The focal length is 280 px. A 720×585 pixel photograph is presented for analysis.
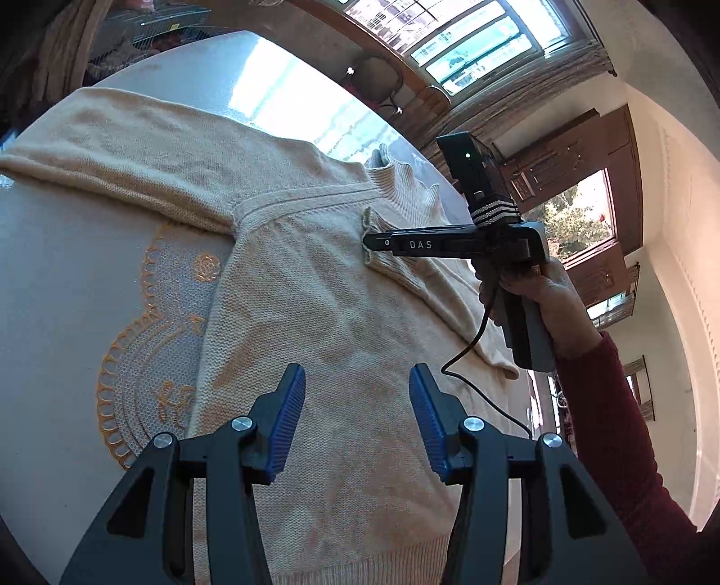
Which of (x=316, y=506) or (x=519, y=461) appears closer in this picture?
(x=519, y=461)

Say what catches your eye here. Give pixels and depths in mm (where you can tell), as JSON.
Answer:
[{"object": "glossy round table", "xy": [54, 279]}, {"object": "dark red sleeve", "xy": [630, 441]}, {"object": "free sleeve", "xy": [112, 152]}, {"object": "beige knitted sweater", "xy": [314, 315], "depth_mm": 212}]

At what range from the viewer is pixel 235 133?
224mm

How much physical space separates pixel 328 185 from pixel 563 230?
415.4 centimetres

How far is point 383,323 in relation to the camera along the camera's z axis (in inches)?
10.24

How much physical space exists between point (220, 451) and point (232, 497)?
0.017m

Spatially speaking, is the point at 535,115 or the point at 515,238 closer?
the point at 515,238

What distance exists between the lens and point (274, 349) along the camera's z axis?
0.178m

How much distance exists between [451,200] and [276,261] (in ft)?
1.943

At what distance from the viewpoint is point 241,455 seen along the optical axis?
0.211 ft

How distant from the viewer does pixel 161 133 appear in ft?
0.525

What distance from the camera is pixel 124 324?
115 mm

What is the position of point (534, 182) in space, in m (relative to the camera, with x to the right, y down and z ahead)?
(1.898, -1.245, 2.249)

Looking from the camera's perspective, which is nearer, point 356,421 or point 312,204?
point 356,421

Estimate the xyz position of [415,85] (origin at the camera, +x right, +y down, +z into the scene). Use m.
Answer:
(0.527, -1.856, 1.792)

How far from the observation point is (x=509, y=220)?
7.43 inches

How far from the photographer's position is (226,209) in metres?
0.186

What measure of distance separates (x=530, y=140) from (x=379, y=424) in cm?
295.6
